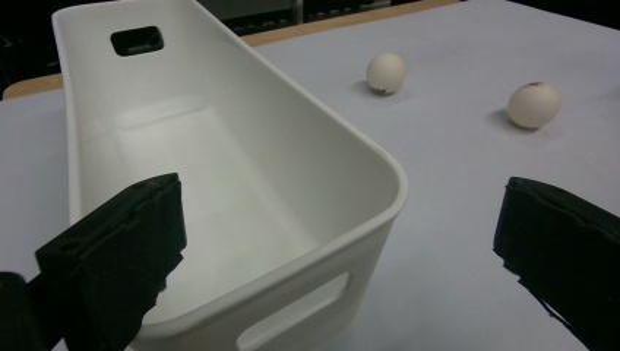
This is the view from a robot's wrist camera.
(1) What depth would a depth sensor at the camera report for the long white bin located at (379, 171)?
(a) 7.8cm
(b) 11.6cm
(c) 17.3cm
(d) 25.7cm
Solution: (b) 11.6cm
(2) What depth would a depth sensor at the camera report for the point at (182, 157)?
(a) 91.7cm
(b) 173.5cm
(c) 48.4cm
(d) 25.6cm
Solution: (d) 25.6cm
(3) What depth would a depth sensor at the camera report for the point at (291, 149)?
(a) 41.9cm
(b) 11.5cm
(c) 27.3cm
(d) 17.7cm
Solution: (d) 17.7cm
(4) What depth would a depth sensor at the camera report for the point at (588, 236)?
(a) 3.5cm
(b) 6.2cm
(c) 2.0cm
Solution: (b) 6.2cm
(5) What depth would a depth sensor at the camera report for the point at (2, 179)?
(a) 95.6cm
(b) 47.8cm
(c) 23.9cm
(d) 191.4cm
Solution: (c) 23.9cm
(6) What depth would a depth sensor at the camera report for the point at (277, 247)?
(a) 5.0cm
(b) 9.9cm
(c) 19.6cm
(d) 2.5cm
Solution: (c) 19.6cm
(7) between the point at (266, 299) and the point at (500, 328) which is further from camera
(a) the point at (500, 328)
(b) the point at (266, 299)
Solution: (a) the point at (500, 328)
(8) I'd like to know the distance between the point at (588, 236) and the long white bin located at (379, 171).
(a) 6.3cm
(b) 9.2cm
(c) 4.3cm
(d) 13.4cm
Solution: (a) 6.3cm
